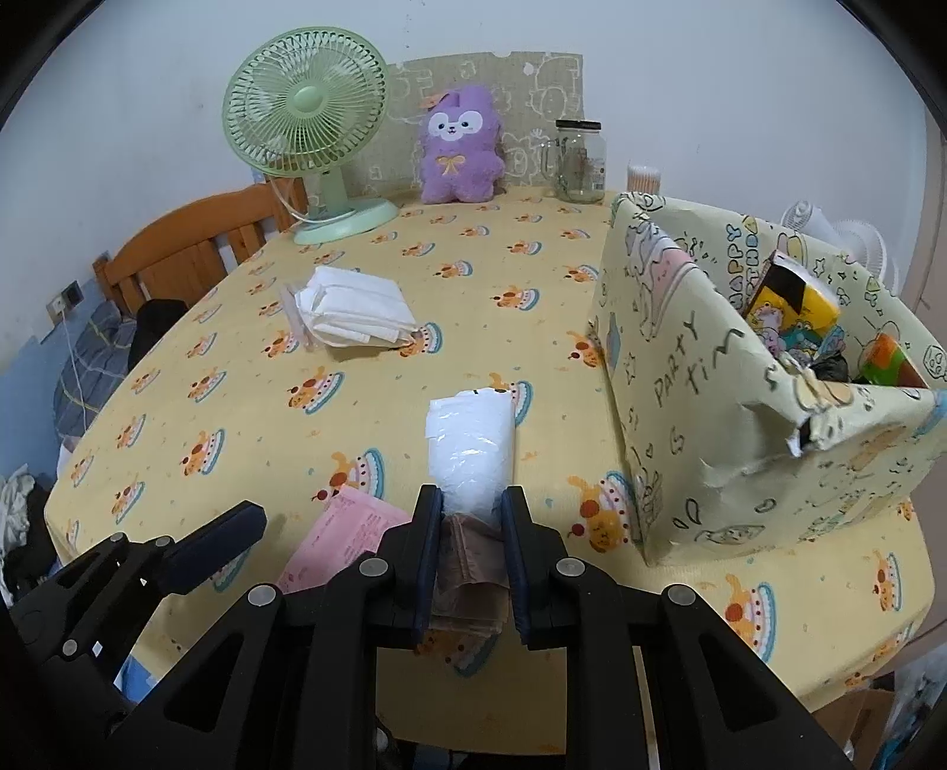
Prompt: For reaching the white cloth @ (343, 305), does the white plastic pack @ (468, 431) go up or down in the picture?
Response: up

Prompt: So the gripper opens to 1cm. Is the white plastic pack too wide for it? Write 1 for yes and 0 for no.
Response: 1

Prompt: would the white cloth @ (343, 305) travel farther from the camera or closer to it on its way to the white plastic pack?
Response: closer

